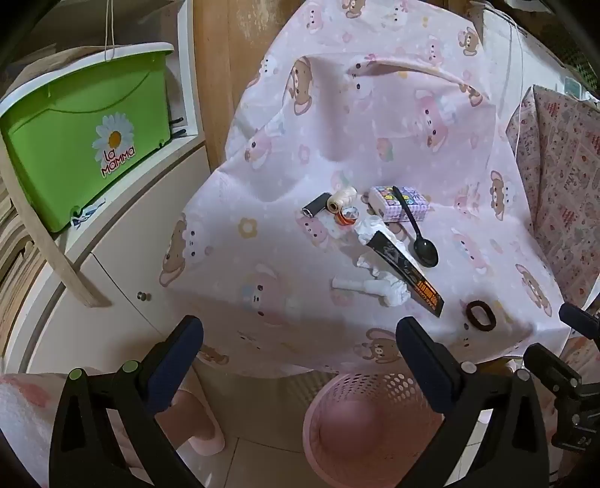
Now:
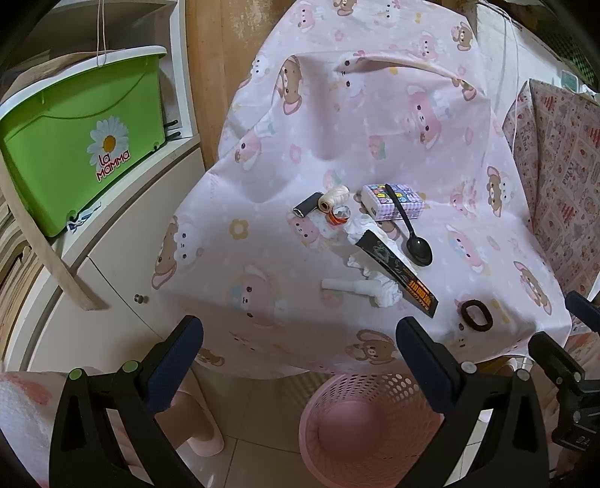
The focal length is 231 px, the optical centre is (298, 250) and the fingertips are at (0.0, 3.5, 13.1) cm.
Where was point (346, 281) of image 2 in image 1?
[356, 281]
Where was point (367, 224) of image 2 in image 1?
[376, 225]
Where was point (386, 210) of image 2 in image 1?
[394, 211]
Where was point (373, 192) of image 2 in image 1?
[381, 194]
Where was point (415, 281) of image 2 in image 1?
[423, 281]
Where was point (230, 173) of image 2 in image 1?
[239, 172]
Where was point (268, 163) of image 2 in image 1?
[277, 163]
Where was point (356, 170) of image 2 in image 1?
[364, 172]
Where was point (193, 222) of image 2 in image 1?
[202, 220]
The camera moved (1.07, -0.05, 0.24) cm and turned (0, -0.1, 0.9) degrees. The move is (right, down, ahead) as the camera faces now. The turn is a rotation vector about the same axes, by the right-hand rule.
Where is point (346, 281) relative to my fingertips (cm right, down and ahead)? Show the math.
Same point in image 1: (356, 281)
Lens distortion: small
Without the rotation = (356, 281) rotated by (0, 0.1, -0.9) degrees = (357, 280)
Shift in x = 357 - 346 = 11 px
Pixels from centre = 357 - 298 = 59 px
Depth = (focal length * move right - pixels from centre * move ahead) / shift = (231 * 1.07 - 59 * 0.24) / 11 = (247.17 - 14.16) / 11 = 233.01 / 11 = 21.2 cm
Right of the camera = (x - centre x) * depth / focal length = (346 - 298) * 21.2 / 231 = 4.4 cm
Down from the camera = (y - centre y) * depth / focal length = (281 - 250) * 21.2 / 231 = 2.8 cm
Offset = (right, down, depth) - fingertips = (4.4, 2.8, 21.2) - (0.0, 3.5, 13.1) = (4.4, -0.7, 8.1) cm
Between the fingers? no
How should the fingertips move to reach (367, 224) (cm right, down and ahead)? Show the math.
Same point in image 1: (376, 225)
Lens distortion: small
Without the rotation = (376, 225) rotated by (0, 0.1, -0.9) degrees = (376, 224)
Shift in x = 376 - 367 = 9 px, too small to triangulate
Estimated depth: about 22.0 cm
Right of the camera: about 6.8 cm
Down from the camera: about -2.6 cm
Offset = (right, down, depth) - fingertips = (6.8, -2.6, 22.0) - (0.0, 3.5, 13.1) = (6.8, -6.1, 8.9) cm
Between the fingers? no
